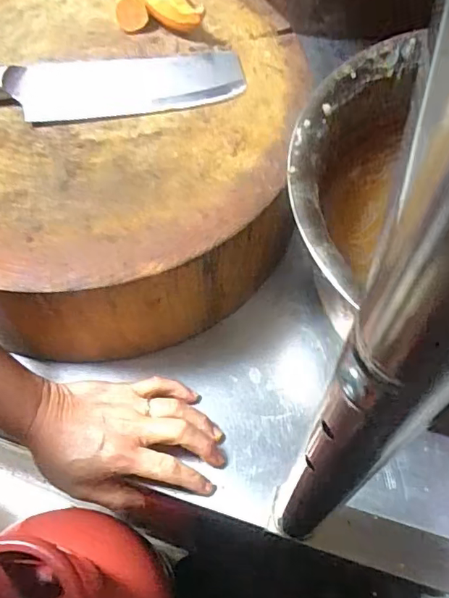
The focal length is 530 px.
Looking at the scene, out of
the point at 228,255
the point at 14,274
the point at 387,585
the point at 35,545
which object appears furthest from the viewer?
the point at 387,585

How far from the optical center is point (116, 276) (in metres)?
0.386

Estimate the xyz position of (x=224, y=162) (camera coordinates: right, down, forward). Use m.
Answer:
(0.000, -0.109, 0.450)

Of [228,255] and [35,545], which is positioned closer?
[228,255]

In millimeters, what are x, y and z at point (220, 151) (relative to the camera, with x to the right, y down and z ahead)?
(-3, -119, 455)

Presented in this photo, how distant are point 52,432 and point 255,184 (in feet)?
0.827

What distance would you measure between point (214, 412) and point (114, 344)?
0.104 metres

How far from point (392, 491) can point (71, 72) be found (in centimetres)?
46.9

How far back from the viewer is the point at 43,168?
44.6cm

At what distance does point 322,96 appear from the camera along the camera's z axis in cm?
43.3

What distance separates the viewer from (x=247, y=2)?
1.793ft

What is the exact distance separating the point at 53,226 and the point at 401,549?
367 mm

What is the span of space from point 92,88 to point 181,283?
23.8 centimetres

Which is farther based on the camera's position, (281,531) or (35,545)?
(35,545)

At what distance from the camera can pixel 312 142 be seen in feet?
1.339

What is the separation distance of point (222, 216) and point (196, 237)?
0.094 feet

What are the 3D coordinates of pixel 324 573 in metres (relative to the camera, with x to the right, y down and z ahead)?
(0.217, 0.592, 1.088)

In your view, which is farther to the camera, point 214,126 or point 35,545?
point 35,545

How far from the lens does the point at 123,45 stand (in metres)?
0.538

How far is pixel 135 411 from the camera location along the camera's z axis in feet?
1.398

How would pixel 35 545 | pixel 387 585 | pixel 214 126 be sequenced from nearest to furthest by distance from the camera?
pixel 214 126 < pixel 35 545 < pixel 387 585

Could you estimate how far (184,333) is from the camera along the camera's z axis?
47.1 centimetres

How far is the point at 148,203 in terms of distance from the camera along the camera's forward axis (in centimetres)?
42.6
